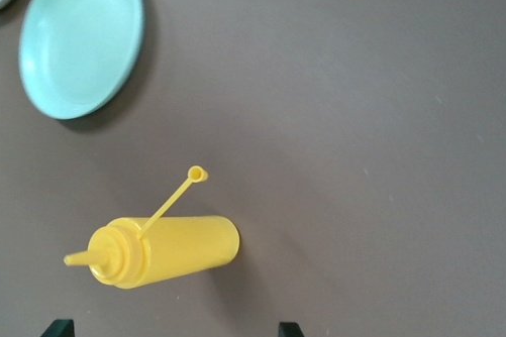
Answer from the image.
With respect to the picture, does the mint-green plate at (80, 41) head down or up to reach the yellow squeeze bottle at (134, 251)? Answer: Down
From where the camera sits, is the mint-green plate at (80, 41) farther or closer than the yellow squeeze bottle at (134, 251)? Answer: Farther
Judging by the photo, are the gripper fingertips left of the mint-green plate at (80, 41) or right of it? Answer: Right
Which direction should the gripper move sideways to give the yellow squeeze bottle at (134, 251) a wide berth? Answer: Right
